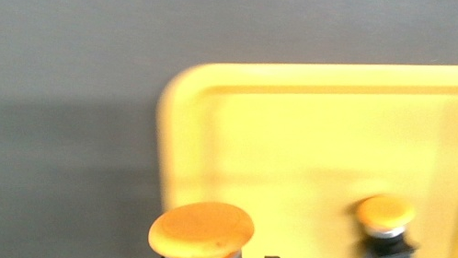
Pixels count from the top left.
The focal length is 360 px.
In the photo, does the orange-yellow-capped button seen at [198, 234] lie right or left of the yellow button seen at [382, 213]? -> Left
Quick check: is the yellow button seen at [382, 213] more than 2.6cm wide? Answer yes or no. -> Yes
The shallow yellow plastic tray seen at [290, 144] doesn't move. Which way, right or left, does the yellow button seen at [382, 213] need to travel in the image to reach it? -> Left
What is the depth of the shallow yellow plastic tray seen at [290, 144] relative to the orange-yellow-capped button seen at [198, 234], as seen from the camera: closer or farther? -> Farther
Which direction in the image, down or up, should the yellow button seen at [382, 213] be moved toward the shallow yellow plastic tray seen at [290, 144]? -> Up
